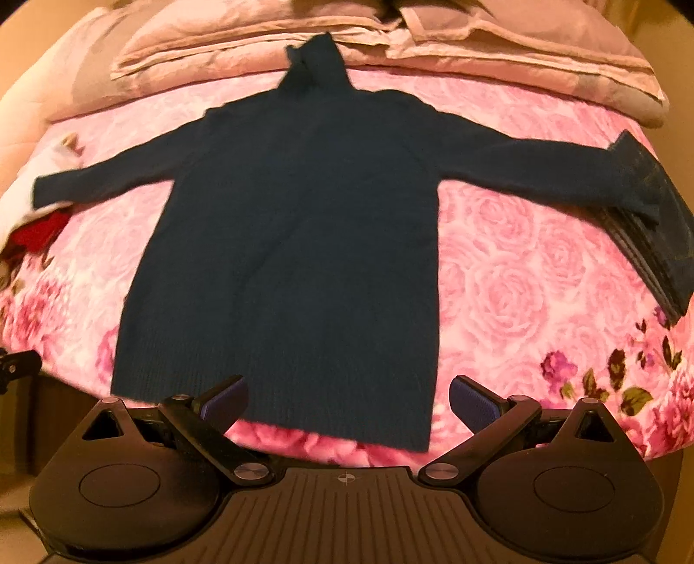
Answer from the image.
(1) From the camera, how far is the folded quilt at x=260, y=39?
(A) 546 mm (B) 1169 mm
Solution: A
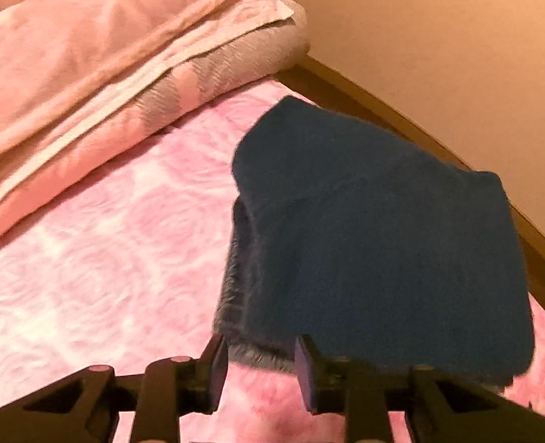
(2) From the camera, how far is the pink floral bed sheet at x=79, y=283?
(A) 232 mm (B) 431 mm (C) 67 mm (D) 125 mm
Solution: B
